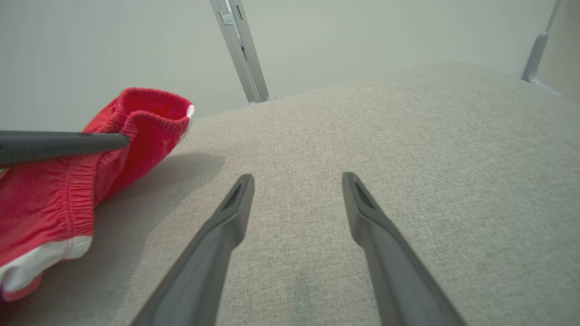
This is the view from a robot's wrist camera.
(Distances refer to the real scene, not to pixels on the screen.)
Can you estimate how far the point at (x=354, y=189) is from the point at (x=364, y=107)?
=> 23.1 cm.
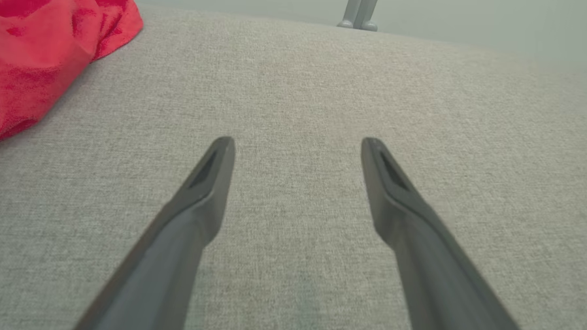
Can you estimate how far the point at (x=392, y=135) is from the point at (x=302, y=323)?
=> 13.5 cm.
